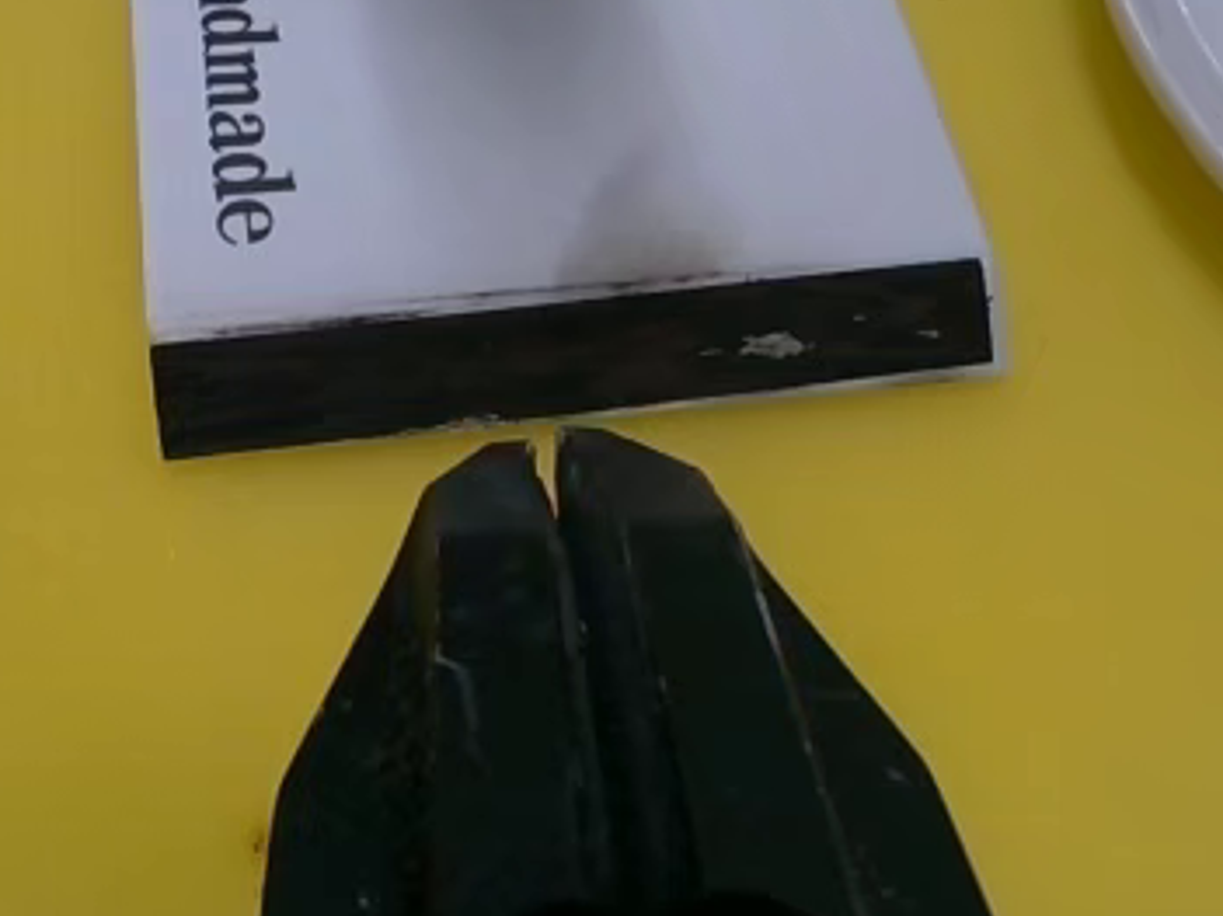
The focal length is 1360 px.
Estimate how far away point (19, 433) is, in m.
0.133
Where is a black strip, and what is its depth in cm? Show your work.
Position in the image: (252, 391)
Opposite edges: (159, 401), (986, 309)
Size in pixels = sqrt((986 - 159)^2 + (401 - 309)^2) = 832 px
Actual size: about 8.6 cm
Distance = focal length * actual size / size in pixels = 1360 * 8.6 / 832 = 14.1 cm
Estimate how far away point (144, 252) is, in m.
0.142
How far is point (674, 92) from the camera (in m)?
0.153
